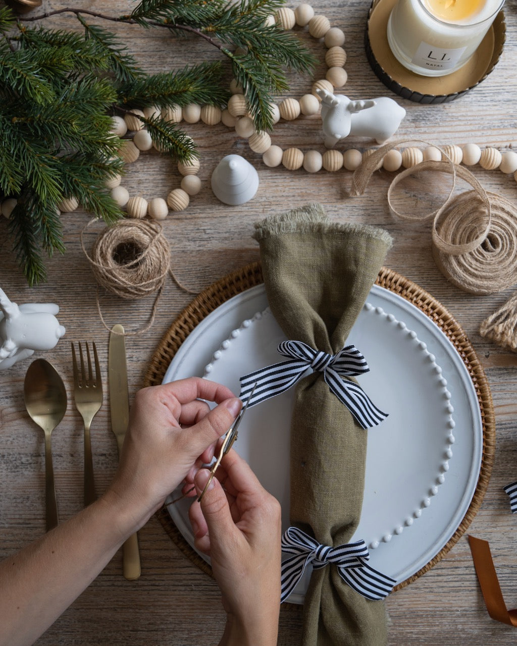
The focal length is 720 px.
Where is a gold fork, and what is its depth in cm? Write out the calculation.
Position in the image: (87, 408)
Endpoints: (86, 343), (89, 503)
Size in the image = sqrt((89 - 86)^2 + (503 - 343)^2) = 160 px
Physical size: about 15.4 cm
Depth = focal length * physical size / size in the image = 720 * 15.4 / 160 = 69.3 cm
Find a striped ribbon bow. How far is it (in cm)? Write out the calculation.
Position in the image: (318, 363)
Endpoints: (241, 377), (387, 415)
Size in the image = sqrt((387 - 241)^2 + (415 - 377)^2) = 151 px
Physical size: about 13.4 cm
Depth = focal length * physical size / size in the image = 720 * 13.4 / 151 = 63.9 cm
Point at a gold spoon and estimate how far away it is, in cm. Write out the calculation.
Position in the image: (46, 419)
Endpoints: (43, 359), (52, 527)
Size in the image = sqrt((52 - 43)^2 + (527 - 359)^2) = 168 px
Physical size: about 16.2 cm
Depth = focal length * physical size / size in the image = 720 * 16.2 / 168 = 69.4 cm
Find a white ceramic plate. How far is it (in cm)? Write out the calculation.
Position in the image: (396, 445)
Endpoints: (202, 321), (471, 494)
Size in the image = sqrt((471 - 202)^2 + (494 - 321)^2) = 320 px
Physical size: about 29.9 cm
Depth = focal length * physical size / size in the image = 720 * 29.9 / 320 = 67.3 cm
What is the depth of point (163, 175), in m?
0.718
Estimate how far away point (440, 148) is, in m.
0.711
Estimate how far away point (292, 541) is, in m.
0.629
